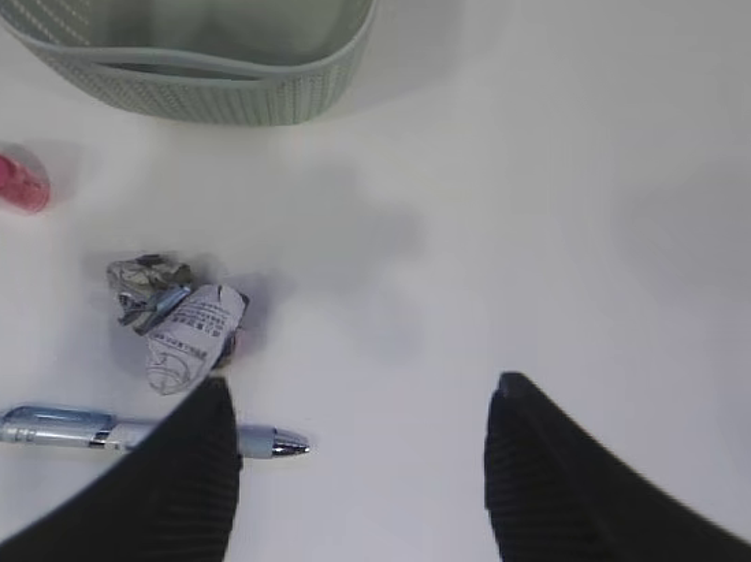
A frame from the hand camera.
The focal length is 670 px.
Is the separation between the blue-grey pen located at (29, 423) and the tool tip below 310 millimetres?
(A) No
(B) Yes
B
